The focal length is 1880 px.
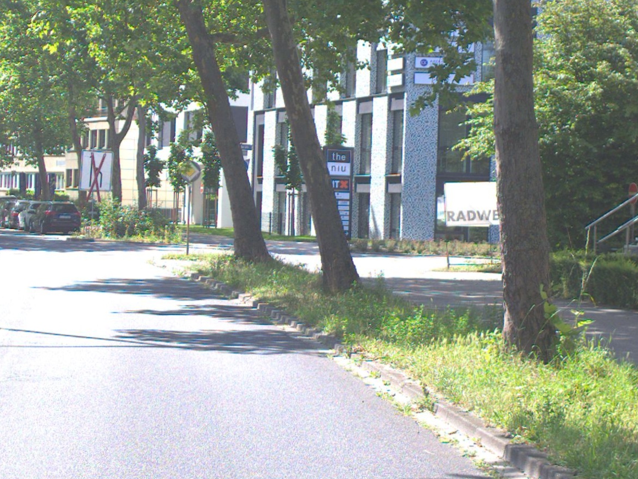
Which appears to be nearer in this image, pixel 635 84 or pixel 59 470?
pixel 59 470

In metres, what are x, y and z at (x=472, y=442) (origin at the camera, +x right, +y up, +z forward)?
(1.05, -1.37, 12.93)

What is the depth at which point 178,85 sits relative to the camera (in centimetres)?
4252

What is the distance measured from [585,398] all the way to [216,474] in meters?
3.82

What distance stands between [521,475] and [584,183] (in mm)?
42912

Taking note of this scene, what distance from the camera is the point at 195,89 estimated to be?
141ft

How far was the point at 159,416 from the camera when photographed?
14.0 meters

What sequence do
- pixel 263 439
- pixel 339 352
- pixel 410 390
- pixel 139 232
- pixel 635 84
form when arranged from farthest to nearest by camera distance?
1. pixel 139 232
2. pixel 635 84
3. pixel 339 352
4. pixel 410 390
5. pixel 263 439

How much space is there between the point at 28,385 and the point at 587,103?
1484 inches

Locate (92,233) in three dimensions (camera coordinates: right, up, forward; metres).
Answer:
(-9.05, 0.26, 74.96)

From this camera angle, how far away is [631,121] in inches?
2039

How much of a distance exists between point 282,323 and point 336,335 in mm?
3300

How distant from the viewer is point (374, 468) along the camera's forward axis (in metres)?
11.5

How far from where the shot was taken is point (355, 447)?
1249cm

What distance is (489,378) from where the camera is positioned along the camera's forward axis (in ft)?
49.8

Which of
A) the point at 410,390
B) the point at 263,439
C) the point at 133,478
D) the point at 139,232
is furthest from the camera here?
the point at 139,232

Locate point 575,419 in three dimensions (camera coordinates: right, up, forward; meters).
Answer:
(1.57, -1.09, 11.61)

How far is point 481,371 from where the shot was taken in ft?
50.4

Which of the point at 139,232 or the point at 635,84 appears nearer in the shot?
the point at 635,84

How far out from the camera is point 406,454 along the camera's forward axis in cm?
1230

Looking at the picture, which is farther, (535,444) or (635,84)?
(635,84)

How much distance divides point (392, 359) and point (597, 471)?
8164 millimetres

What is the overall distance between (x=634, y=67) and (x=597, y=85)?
1.57 meters
